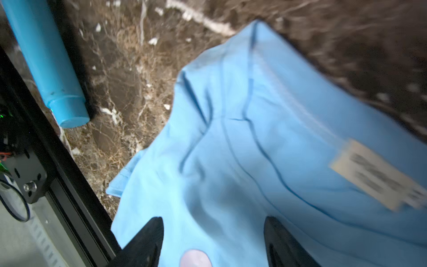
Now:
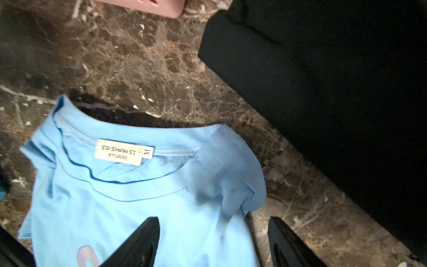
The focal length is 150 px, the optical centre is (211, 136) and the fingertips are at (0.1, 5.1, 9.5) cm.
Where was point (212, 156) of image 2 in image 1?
out of view
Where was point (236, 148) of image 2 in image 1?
out of view
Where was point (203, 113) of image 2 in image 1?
out of view
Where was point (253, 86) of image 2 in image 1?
out of view
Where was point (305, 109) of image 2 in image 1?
out of view
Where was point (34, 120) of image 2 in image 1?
[166, 40]
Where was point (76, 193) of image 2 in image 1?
[223, 184]
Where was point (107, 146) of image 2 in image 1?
[364, 158]
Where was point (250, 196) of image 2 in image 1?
out of view
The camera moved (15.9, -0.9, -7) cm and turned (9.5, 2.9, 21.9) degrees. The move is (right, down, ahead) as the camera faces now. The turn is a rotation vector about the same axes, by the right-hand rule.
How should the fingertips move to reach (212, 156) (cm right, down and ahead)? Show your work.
Same point in image 1: out of view, so can't triangulate
Estimated depth ≈ 12.5 cm
Right of the camera ≈ 0.1 cm
Down from the camera ≈ 1.5 cm
From the fingertips = (right, down, depth) − fingertips = (0.1, 1.5, 12.5) − (0.1, 5.1, 9.5) = (0.0, -3.6, 3.0) cm
Would the fingertips close on that exact spot? no
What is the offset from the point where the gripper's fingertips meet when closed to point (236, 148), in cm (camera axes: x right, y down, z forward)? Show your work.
Same point in image 1: out of view, so can't triangulate
Estimated depth ≈ 12.1 cm
Right of the camera = (x − centre x) × depth ÷ focal length = (236 − 211) × 12.1 ÷ 150 = 2.0 cm
Down from the camera = (y − centre y) × depth ÷ focal length = (148 − 136) × 12.1 ÷ 150 = 1.0 cm
From the fingertips = (right, down, depth) − fingertips = (2.0, 1.0, 12.1) − (0.1, 5.1, 9.5) = (1.9, -4.1, 2.6) cm
Would the fingertips close on that exact spot? no
